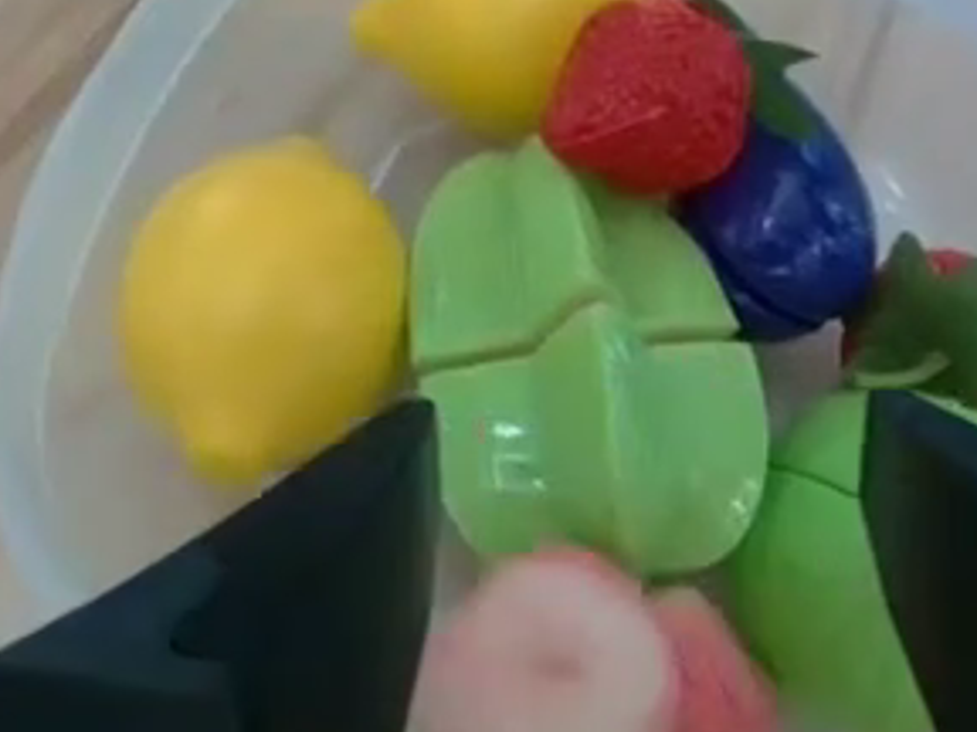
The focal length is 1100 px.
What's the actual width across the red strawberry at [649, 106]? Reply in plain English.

Maybe 1.2 in.

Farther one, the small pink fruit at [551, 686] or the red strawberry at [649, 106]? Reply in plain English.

The red strawberry is further.

